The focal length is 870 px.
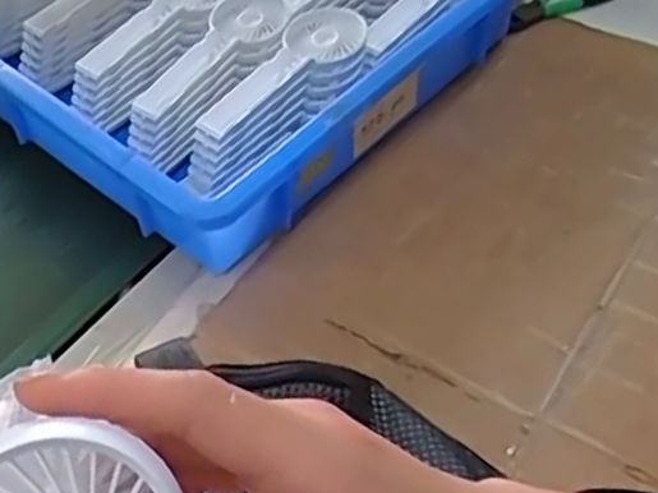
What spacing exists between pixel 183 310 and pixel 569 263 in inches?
9.49

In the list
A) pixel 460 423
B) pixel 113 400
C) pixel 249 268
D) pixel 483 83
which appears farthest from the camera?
pixel 483 83

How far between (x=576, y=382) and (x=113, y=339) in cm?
27.1

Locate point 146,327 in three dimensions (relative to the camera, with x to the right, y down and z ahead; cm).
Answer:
(-11.2, 4.9, 52.8)

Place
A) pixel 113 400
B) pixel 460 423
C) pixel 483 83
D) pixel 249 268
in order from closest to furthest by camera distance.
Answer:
1. pixel 113 400
2. pixel 460 423
3. pixel 249 268
4. pixel 483 83

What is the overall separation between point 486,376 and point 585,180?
0.183m

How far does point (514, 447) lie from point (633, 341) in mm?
102

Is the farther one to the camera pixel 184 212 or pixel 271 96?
pixel 271 96

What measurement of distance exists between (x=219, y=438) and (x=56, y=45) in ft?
1.627

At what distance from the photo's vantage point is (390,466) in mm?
222

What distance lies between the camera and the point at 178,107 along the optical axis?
0.575 meters

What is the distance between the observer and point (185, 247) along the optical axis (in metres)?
0.541

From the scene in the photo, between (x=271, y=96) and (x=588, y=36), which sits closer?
(x=271, y=96)

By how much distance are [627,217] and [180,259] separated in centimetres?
29.3

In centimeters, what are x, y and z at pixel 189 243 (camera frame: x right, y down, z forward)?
(-8.6, -0.2, 53.1)

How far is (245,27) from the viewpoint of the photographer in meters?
0.612

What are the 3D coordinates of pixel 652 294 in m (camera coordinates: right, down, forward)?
(0.195, 0.028, 0.546)

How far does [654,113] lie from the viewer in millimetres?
638

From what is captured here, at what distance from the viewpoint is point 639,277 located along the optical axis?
555 mm

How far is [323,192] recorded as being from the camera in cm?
59.9

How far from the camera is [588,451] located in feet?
1.559

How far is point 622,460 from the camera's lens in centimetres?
47.2

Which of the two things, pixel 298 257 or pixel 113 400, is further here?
pixel 298 257
